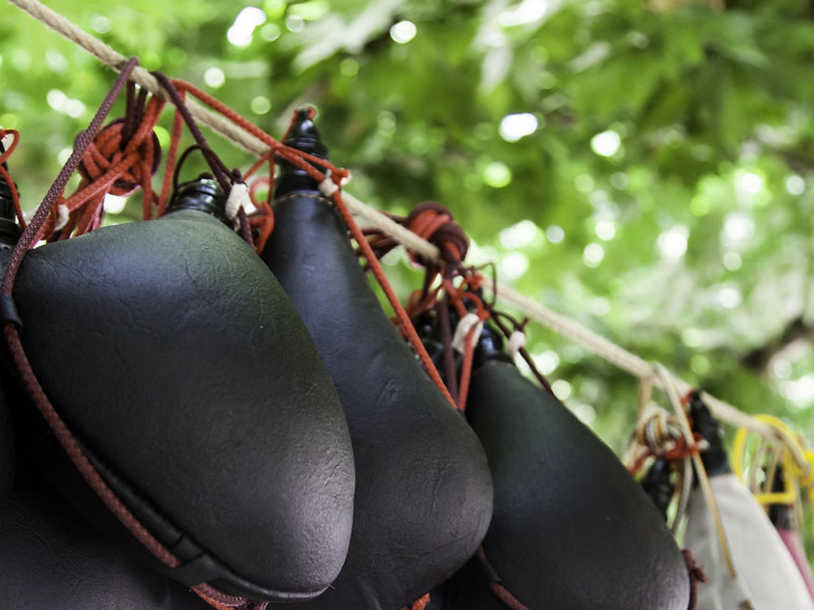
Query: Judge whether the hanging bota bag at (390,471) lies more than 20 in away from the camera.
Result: yep
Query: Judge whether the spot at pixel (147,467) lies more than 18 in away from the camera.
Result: yep
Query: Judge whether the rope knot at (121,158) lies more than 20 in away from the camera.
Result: yep
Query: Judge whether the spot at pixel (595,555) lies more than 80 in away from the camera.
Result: nope
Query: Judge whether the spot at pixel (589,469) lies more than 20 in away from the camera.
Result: yep
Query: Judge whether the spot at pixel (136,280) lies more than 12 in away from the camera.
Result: yep
